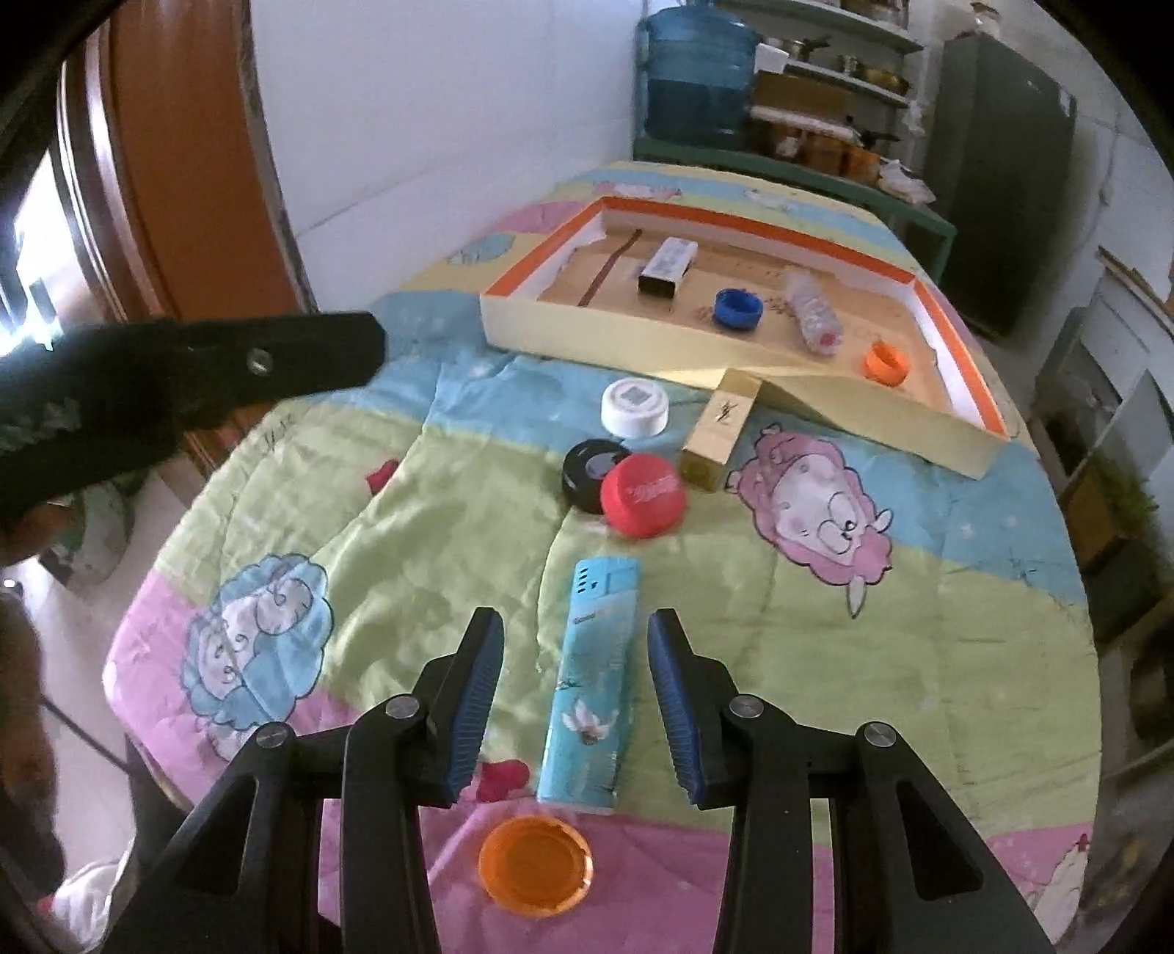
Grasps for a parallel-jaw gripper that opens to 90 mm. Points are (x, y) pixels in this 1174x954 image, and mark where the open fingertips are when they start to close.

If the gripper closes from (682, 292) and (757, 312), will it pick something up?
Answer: No

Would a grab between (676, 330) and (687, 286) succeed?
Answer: No

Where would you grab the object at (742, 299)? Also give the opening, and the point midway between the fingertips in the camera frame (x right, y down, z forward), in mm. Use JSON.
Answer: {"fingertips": [[696, 308], [776, 329]], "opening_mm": 52, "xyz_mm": [97, -114, 253]}

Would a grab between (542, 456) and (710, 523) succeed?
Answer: Yes

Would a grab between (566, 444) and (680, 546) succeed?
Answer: Yes

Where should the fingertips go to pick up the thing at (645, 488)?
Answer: [[551, 429], [710, 561]]

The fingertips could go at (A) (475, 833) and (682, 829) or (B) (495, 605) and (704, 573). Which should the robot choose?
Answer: B

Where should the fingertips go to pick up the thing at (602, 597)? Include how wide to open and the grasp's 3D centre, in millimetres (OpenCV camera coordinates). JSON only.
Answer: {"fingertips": [[513, 624], [687, 728]], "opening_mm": 63, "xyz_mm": [5, 53, 130]}

